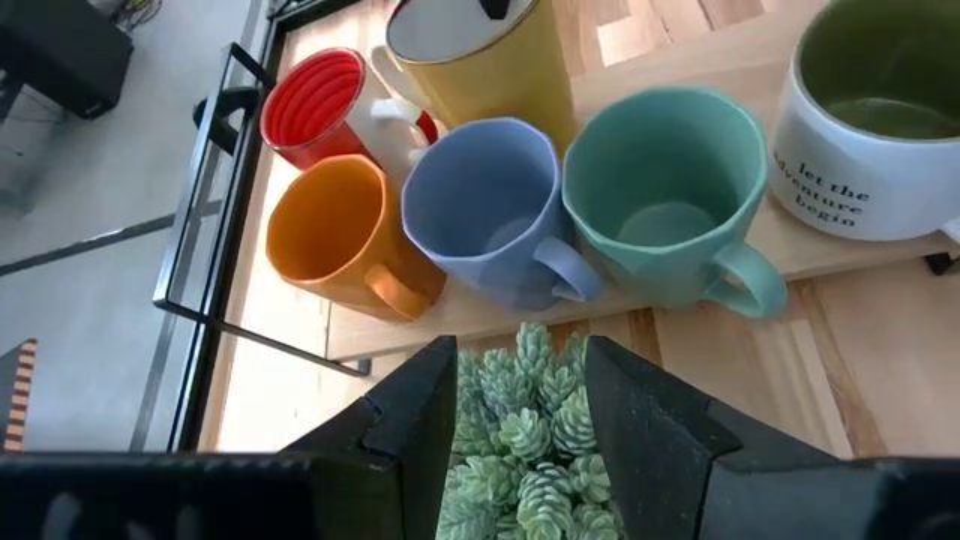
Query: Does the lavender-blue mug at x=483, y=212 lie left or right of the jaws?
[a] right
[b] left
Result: [b] left
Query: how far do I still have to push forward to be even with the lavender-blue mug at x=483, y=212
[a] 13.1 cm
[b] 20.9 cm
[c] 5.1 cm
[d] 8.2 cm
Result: [b] 20.9 cm
